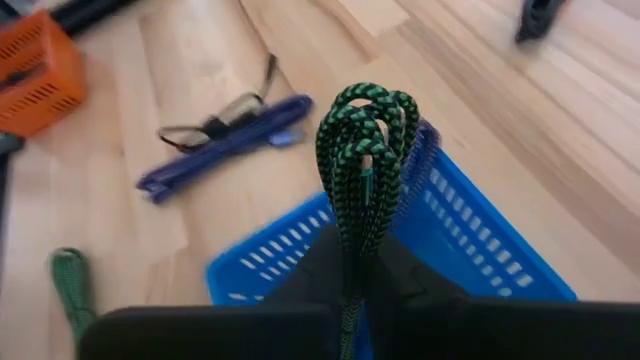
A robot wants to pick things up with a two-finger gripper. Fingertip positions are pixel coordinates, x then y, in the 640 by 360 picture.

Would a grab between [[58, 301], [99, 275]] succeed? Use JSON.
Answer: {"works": true}

